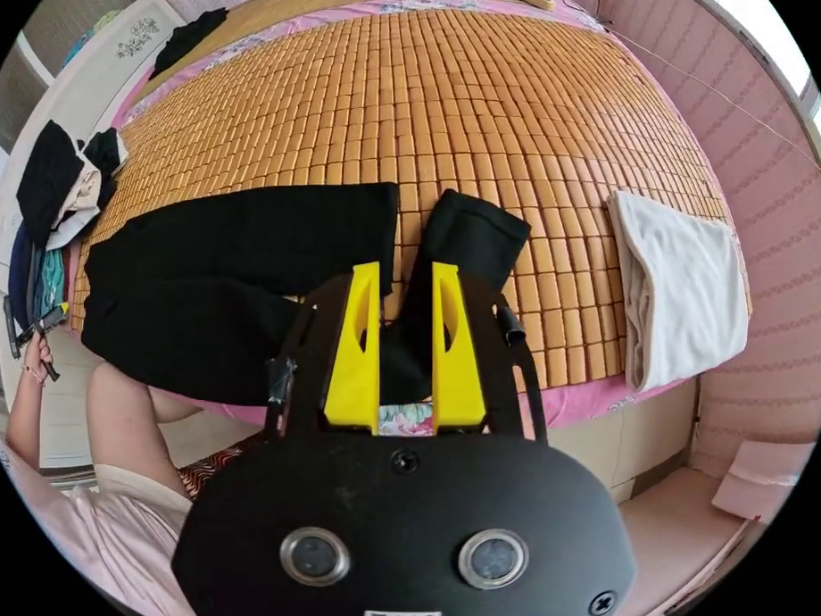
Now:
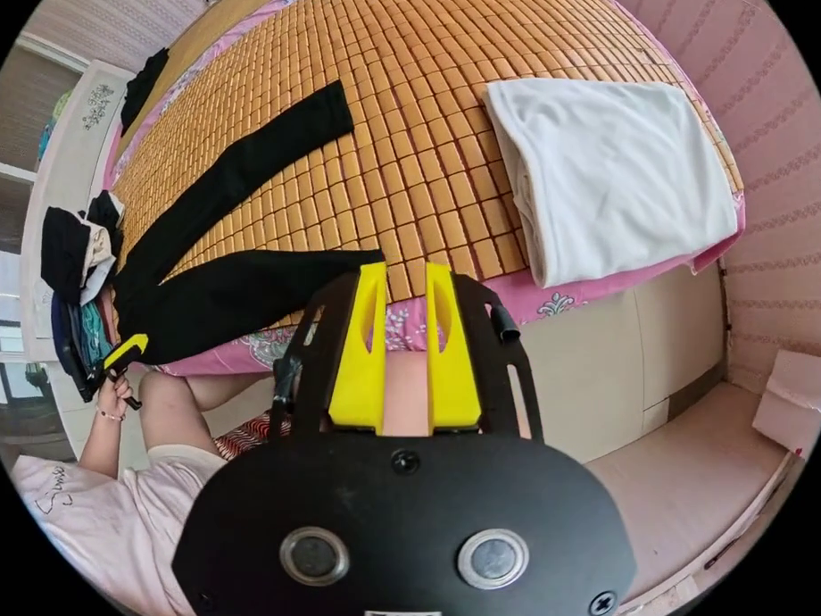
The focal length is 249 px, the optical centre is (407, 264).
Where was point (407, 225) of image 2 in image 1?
[532, 313]
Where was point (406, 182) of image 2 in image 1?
[536, 266]
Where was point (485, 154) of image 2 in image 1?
[606, 259]
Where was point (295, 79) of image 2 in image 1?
[402, 95]
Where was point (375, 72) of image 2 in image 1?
[502, 129]
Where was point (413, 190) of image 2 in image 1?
[542, 277]
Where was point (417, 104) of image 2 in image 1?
[549, 183]
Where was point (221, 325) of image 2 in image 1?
[237, 365]
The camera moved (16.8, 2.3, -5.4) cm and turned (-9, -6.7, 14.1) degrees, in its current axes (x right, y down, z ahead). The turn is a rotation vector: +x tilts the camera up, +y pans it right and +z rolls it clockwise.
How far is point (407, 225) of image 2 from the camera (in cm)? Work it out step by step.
Match in image 1: (532, 313)
Lens distortion: too large to triangulate
Depth by eye ≈ 28.7 cm
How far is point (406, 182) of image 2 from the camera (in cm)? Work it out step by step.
Match in image 1: (536, 266)
Lens distortion: too large to triangulate
Depth by eye ≈ 29.3 cm
